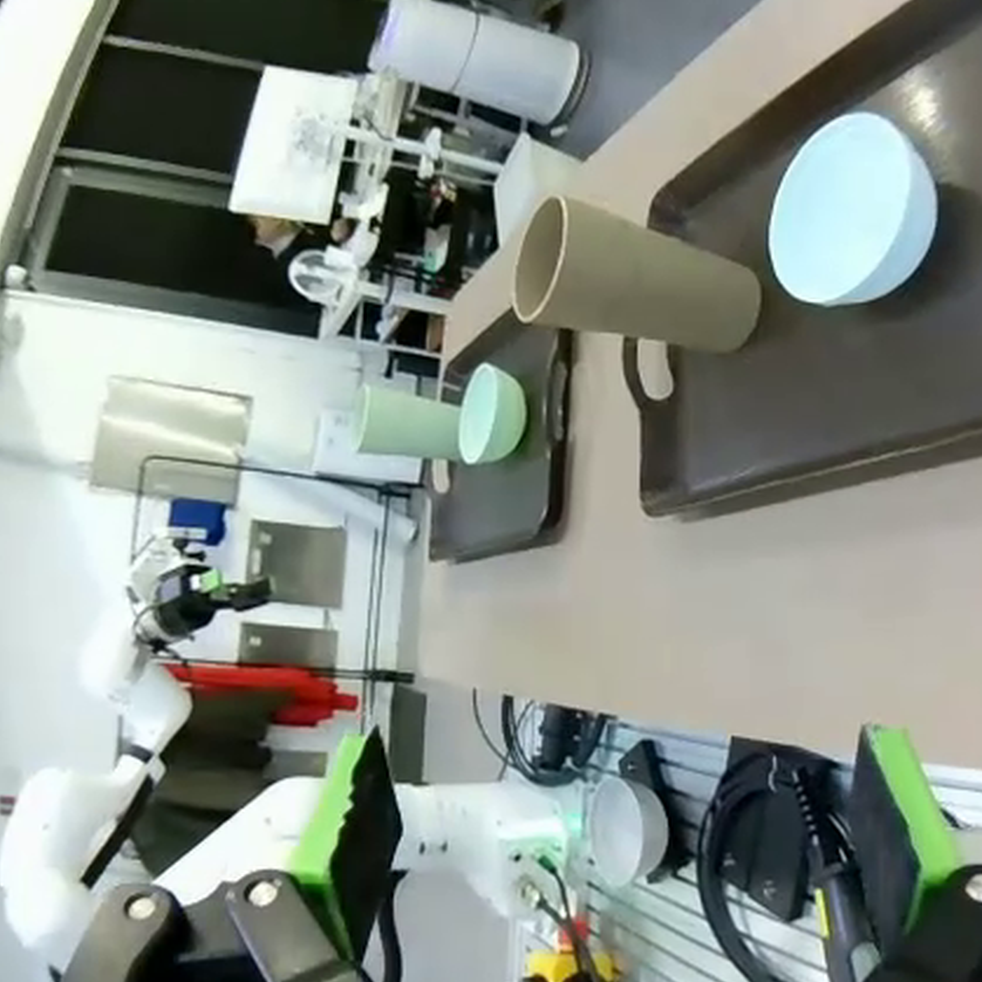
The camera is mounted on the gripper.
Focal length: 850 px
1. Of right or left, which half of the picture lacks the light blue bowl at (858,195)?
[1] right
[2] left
2
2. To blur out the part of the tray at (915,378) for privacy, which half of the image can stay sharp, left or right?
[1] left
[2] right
1
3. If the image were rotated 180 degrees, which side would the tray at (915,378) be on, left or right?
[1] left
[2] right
1
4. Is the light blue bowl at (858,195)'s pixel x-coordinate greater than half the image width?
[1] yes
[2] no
1
